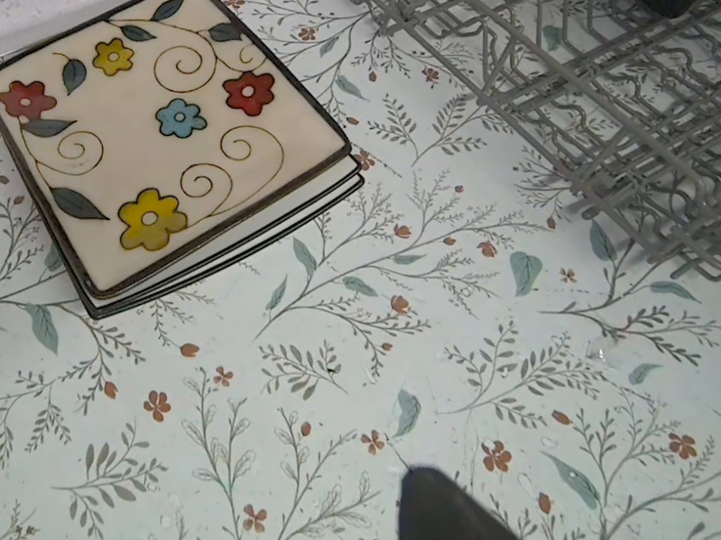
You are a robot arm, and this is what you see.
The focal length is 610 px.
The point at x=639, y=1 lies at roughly 0.611m from the camera.
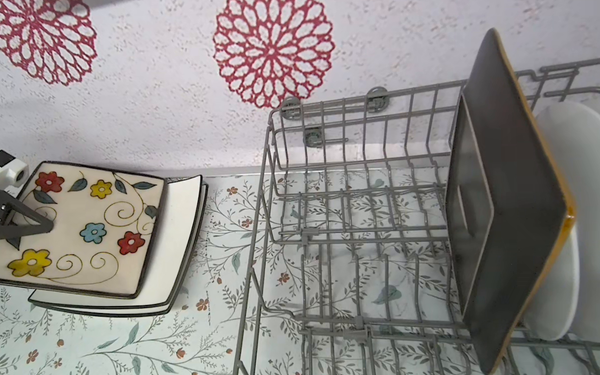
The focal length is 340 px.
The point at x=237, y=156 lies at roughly 0.615m from the camera.
